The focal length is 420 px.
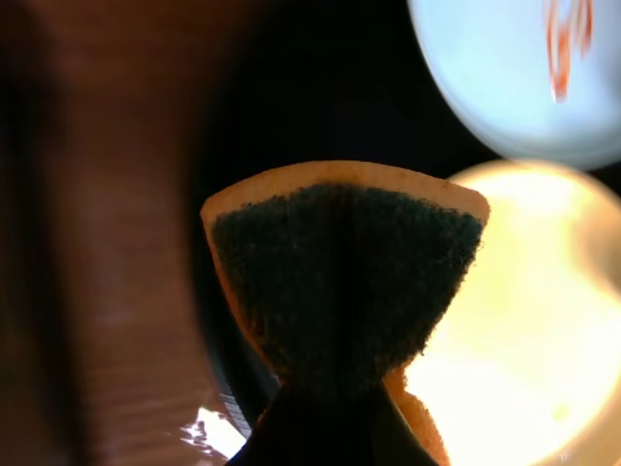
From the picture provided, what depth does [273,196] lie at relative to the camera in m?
0.078

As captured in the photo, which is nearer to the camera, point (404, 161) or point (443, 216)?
point (443, 216)

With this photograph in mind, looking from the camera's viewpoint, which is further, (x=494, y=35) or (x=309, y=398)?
(x=494, y=35)

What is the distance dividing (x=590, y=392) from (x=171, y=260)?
0.248 meters

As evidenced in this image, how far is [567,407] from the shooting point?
0.236 m

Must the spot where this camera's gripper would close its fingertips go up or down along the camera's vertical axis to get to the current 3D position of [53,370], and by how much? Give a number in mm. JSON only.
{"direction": "down", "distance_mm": 28}

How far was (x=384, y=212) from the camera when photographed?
0.077m

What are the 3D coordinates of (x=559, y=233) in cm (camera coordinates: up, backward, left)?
(0.0, -22.9, -14.0)

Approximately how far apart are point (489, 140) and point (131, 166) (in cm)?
17.8

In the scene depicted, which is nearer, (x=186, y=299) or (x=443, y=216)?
(x=443, y=216)

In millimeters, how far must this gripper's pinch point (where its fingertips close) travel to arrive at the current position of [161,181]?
139

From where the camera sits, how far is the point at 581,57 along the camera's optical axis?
22.0 cm

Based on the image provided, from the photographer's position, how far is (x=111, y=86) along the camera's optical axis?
193mm

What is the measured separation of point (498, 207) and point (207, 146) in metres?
0.154

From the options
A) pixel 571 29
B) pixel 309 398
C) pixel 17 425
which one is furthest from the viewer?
pixel 571 29

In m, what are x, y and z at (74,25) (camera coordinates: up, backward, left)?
(0.092, -0.190, 0.104)

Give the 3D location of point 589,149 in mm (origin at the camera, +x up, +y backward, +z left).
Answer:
(46, -222, -154)

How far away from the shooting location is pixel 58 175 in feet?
0.624

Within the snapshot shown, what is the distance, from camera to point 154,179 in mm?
197

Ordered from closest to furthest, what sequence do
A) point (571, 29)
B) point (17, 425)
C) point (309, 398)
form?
1. point (309, 398)
2. point (17, 425)
3. point (571, 29)

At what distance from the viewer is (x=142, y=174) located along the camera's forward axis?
7.74 inches

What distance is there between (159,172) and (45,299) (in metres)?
0.075

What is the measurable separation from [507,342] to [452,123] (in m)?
0.124

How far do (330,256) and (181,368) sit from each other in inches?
6.12

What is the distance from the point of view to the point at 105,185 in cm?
19.4

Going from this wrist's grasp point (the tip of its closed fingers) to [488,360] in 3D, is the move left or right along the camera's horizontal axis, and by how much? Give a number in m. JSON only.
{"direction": "right", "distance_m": 0.093}

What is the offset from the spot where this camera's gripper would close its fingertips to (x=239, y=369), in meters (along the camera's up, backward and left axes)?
(-0.033, -0.112, 0.038)
